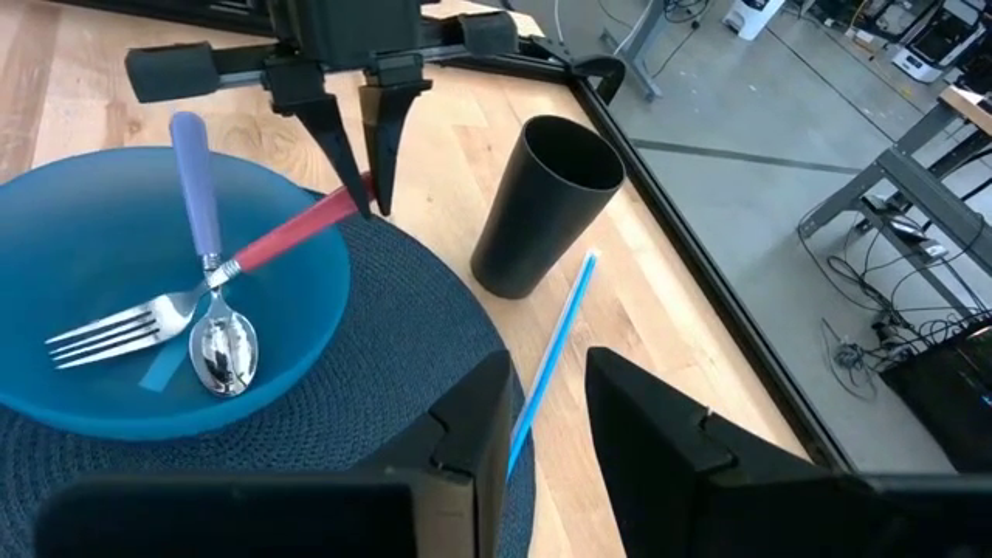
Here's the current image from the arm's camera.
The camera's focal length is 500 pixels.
Input: Is the claim 'the purple handle is nearer the camera than the blue straw' true?
A: no
B: yes
Output: B: yes
Input: If the blue straw were pulled directly toward the purple handle, would it move to the right or left in the image?
A: left
B: right
Output: A: left
Input: In an unmirrored copy of the camera image, which side of the black cup would the purple handle appear on: right or left?
A: right
B: left
Output: B: left
